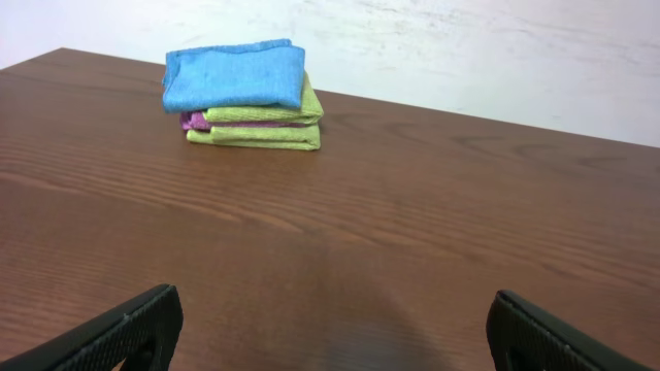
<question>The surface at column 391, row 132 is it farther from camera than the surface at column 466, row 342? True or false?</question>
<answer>True.</answer>
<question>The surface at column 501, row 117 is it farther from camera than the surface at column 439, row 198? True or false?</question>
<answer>True.</answer>
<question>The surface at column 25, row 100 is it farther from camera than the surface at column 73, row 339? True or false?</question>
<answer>True.</answer>
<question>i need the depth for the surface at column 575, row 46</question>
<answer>Roughly 21.7 inches.</answer>
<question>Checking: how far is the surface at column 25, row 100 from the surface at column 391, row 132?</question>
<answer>Roughly 20.2 inches.</answer>
